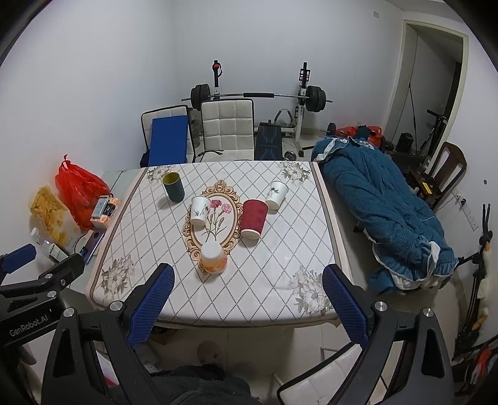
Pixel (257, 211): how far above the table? About 7.1 centimeters.
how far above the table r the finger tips About 41.9 centimeters.
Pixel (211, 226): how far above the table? About 0.0 centimeters.
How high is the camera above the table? About 54.2 centimeters.
